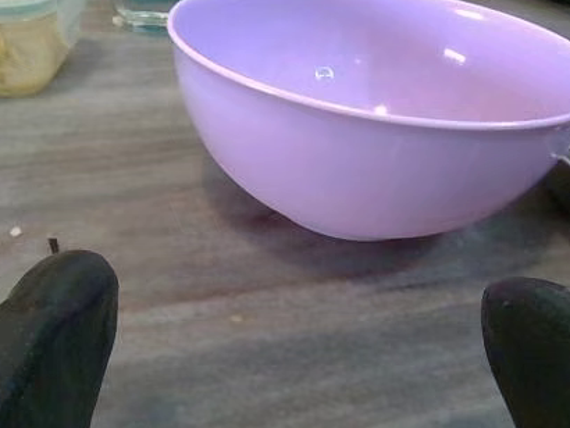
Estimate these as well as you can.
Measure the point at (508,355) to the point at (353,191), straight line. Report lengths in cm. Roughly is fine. 7 cm
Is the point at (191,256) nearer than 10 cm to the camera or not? no
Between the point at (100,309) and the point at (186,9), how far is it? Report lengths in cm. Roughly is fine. Straight line: 14 cm.
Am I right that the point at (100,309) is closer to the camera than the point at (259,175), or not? yes
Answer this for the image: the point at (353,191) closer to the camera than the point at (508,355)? no
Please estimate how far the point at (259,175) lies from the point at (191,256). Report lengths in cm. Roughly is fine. Straight line: 4 cm.
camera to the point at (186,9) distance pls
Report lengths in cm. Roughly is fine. Approximately 20 cm.
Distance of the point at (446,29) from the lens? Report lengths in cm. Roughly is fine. Approximately 25 cm.
